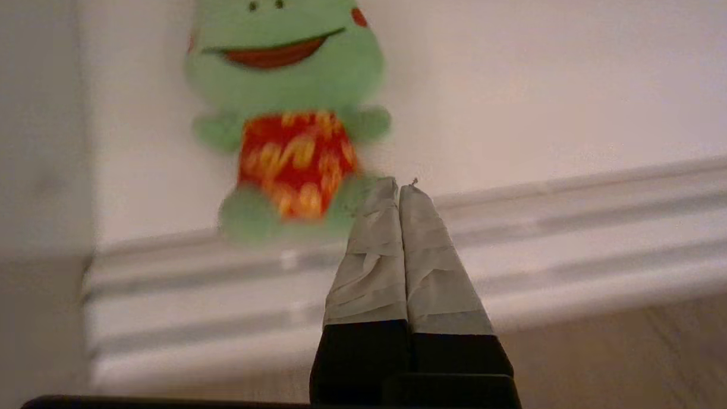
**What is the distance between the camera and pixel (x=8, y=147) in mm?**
roughly 194 millimetres

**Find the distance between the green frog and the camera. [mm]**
roughly 216 millimetres

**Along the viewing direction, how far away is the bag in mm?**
not visible

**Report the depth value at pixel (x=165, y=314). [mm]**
roughly 263 millimetres

